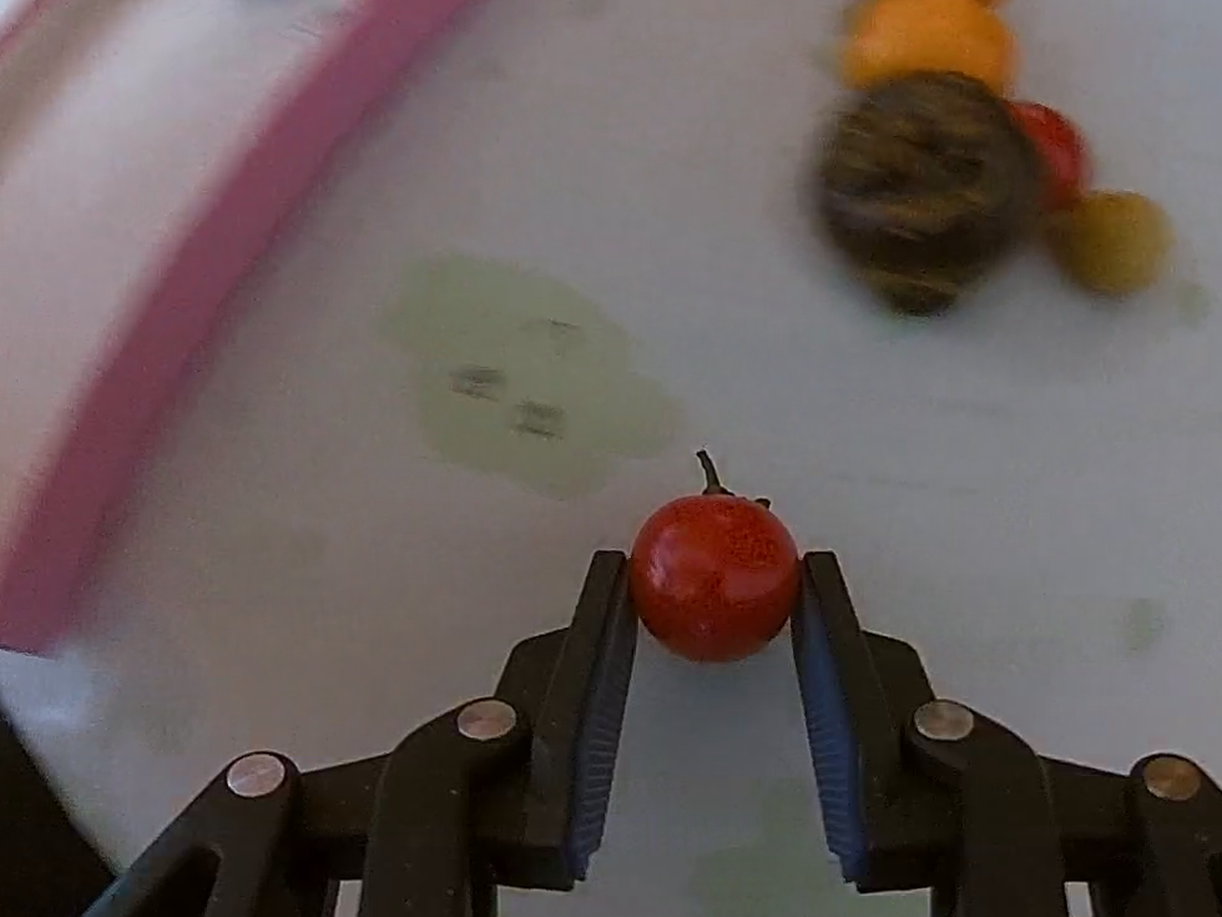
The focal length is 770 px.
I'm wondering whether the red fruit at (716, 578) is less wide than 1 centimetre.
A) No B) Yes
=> A) No
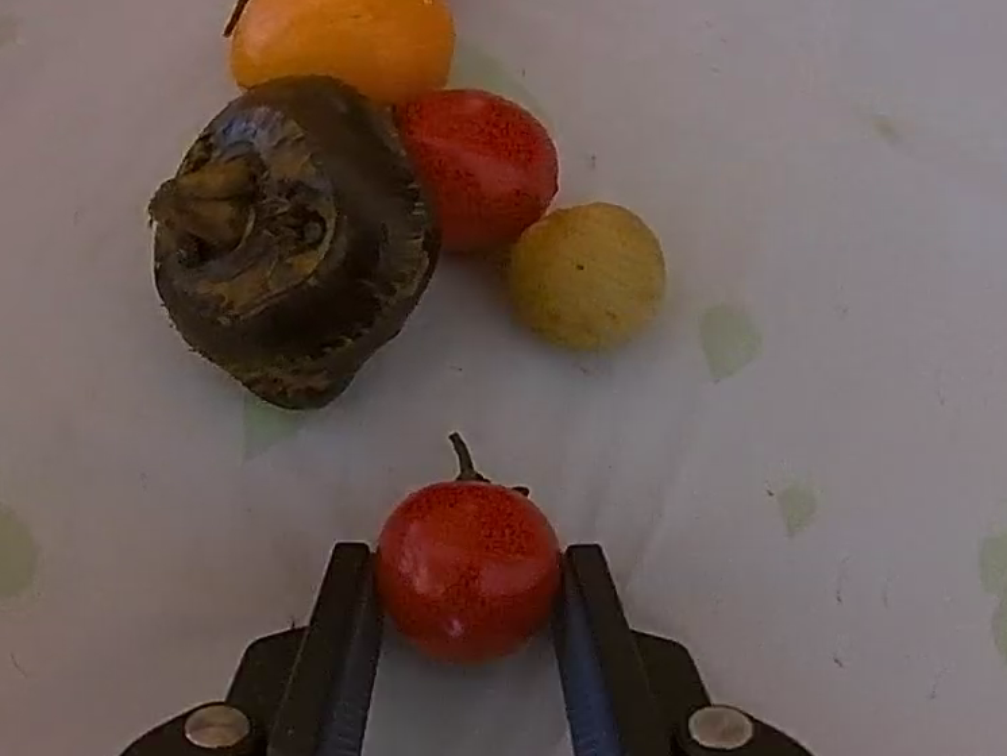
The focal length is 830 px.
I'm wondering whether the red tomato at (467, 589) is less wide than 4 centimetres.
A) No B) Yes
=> B) Yes
